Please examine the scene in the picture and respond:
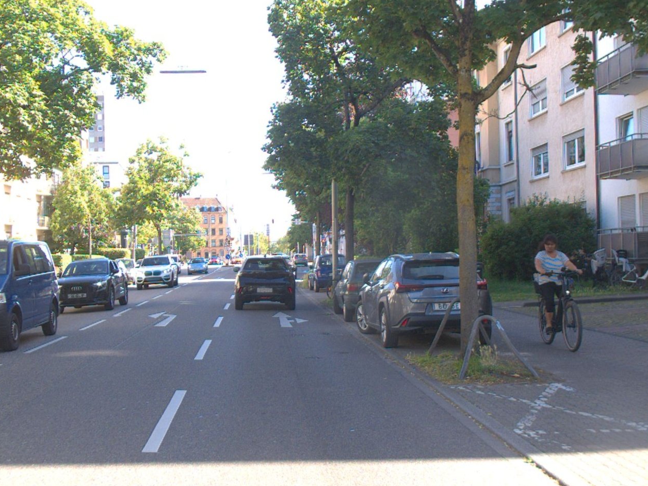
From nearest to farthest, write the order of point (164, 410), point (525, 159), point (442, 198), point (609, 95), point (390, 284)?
point (164, 410), point (390, 284), point (442, 198), point (609, 95), point (525, 159)

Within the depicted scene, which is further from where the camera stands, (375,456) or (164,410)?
(164,410)

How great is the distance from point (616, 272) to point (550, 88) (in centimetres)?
1352

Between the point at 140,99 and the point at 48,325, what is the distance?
7.80m

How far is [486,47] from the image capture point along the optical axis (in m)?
12.3

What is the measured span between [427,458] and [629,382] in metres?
4.20

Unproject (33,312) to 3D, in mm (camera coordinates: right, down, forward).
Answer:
(-5484, 1261, 15431)

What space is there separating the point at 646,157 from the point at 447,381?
18.6 m

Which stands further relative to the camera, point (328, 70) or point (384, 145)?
point (328, 70)

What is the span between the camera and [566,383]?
32.7ft

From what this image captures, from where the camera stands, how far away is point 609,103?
3162cm

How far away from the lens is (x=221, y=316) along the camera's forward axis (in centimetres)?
2138

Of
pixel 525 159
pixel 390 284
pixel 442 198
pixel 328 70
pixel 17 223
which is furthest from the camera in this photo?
pixel 17 223

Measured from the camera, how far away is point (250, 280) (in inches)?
920

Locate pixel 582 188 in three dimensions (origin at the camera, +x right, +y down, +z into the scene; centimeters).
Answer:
(1037, -209, 3423)

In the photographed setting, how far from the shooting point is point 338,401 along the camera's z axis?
901 cm

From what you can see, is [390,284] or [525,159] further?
[525,159]

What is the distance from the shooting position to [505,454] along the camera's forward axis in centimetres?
671

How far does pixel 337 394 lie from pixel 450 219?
1678cm

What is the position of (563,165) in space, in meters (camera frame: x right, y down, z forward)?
(10.16, -3.12, 36.21)

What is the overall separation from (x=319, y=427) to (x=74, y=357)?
6.31 meters

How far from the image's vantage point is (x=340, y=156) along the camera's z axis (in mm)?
22546

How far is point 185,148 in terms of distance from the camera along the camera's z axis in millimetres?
69313
